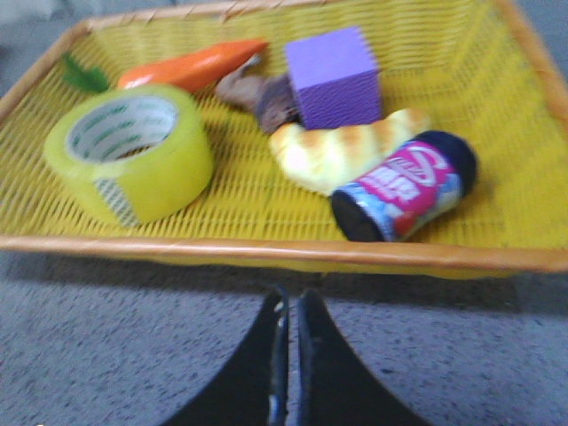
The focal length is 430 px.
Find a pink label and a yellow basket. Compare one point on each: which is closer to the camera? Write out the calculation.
Pink label: pixel (404, 186), depth: about 24.0 cm
Yellow basket: pixel (267, 253), depth: about 20.2 cm
Compare the depths: 20.2 < 24.0
Closer: yellow basket
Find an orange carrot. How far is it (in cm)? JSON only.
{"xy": [191, 65], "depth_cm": 38.9}
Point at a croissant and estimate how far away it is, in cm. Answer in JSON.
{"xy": [342, 146], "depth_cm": 28.4}
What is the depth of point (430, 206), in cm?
24.5
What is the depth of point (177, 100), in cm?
33.3
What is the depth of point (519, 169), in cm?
26.0
